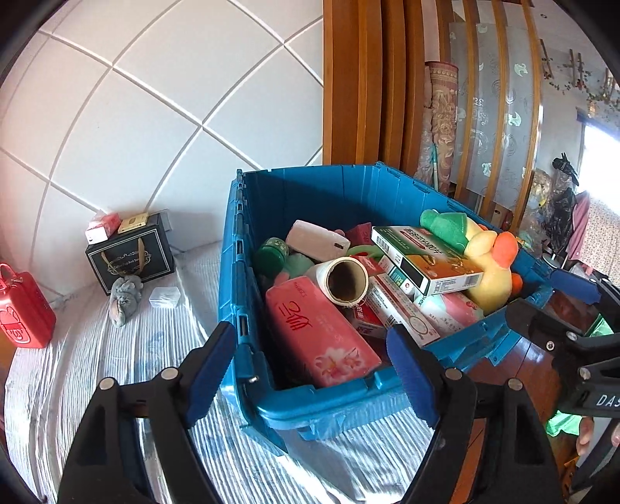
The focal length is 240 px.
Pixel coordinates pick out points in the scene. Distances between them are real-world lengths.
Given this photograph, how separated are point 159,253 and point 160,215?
0.442ft

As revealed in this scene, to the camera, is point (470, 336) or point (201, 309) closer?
point (470, 336)

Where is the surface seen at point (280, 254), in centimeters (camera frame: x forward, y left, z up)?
(30.2, 3.7, 1.1)

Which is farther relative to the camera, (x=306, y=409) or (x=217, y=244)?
(x=217, y=244)

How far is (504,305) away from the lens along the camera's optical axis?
215 mm

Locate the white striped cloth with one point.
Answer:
(78,349)

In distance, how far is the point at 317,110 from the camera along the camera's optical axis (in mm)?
778

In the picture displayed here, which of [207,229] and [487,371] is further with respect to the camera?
[207,229]

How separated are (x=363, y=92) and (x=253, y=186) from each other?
0.54m

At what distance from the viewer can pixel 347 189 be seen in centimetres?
64.4

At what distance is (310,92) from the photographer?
72.5cm

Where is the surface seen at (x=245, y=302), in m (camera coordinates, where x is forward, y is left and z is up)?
(0.177, 0.049, -0.030)

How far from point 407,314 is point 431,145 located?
111.1cm

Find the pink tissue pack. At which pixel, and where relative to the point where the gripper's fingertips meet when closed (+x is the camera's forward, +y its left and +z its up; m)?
(322, 333), offset (0.053, -0.011, -0.022)

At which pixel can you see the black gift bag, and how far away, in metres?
(130, 258), 0.581 metres

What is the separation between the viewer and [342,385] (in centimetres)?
13.2

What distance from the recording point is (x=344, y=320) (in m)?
0.20

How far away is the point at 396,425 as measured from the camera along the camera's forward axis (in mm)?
331

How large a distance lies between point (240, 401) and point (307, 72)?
0.96 meters

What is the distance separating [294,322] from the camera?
0.628ft
